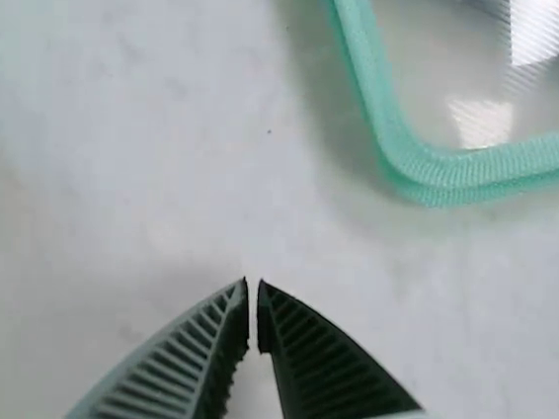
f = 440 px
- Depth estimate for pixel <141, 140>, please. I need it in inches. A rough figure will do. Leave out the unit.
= 7
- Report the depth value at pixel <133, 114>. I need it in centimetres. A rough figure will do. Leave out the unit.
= 19
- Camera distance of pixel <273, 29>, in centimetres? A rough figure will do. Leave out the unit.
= 19
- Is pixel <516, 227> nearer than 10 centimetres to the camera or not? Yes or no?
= no
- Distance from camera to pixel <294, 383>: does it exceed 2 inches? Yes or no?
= yes
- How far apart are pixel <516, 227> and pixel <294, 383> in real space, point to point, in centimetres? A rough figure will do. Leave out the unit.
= 13
